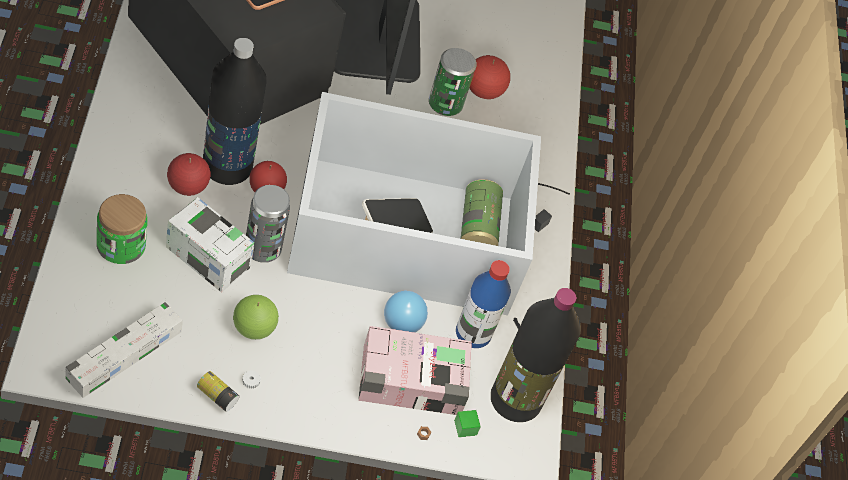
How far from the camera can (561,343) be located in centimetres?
224.7

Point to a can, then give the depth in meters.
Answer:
(482, 212), 2.581 meters

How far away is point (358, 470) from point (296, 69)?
0.86 meters

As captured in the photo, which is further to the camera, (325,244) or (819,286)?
(325,244)

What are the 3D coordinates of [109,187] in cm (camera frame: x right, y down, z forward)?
(-53.2, -8.9, 254.9)

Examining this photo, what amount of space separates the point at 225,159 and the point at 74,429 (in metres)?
0.74

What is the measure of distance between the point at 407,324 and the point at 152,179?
516mm

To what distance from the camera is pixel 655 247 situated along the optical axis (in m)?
3.24

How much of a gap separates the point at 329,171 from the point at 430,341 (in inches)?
16.08

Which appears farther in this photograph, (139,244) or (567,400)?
(567,400)

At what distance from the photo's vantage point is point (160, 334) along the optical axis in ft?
7.75

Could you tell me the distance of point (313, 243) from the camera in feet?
8.01

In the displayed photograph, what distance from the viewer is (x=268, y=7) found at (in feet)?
8.41

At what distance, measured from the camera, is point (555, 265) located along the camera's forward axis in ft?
8.63

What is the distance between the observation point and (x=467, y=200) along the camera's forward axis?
261.4 cm

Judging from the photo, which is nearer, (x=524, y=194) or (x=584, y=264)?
(x=524, y=194)

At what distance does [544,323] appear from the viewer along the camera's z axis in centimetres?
223.8

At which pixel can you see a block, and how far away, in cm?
(467, 423), 238.2 cm

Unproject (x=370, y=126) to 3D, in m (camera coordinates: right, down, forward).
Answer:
(-0.091, -0.194, 2.573)
